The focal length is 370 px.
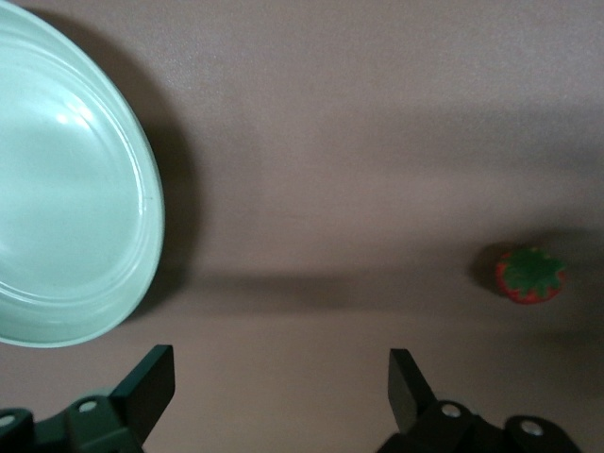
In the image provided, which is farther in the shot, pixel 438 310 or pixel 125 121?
pixel 438 310

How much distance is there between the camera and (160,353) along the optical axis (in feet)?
0.456

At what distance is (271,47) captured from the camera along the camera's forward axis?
19.2 cm

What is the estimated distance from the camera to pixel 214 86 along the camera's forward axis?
0.658ft

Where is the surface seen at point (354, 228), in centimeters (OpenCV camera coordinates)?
(2.9, -0.1, 21.7)

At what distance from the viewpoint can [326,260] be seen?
0.736ft

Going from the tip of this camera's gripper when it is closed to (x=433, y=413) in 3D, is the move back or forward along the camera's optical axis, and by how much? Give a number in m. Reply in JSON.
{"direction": "back", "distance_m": 0.060}

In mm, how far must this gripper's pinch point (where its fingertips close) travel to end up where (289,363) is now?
91

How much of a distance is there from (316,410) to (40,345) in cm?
19.0

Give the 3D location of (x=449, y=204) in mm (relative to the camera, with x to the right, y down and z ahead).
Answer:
(82, -15, 206)

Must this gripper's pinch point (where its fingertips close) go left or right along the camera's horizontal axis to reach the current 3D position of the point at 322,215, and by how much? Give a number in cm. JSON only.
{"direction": "right", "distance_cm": 2.1}

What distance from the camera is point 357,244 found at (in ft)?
0.719

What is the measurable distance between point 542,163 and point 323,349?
170mm

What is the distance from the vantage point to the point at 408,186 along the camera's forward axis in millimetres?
206

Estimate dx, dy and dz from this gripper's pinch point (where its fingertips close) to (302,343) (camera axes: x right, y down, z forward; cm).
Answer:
(0.9, 1.3, 8.0)

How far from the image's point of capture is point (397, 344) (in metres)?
0.237

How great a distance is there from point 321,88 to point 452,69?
68 millimetres

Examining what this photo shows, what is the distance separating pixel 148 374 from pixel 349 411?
0.177 metres

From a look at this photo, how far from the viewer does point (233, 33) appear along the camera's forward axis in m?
0.191

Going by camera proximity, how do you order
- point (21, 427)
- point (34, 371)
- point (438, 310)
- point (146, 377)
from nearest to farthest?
point (21, 427), point (146, 377), point (438, 310), point (34, 371)

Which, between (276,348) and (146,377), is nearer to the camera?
(146,377)

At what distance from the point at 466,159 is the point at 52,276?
269 millimetres

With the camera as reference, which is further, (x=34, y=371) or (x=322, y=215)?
(x=34, y=371)

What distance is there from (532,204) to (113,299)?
25.7 cm

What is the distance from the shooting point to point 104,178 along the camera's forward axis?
0.217m

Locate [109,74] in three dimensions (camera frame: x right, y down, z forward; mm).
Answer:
(-110, -88, 204)

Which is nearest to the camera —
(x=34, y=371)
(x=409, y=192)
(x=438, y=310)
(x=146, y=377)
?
(x=146, y=377)
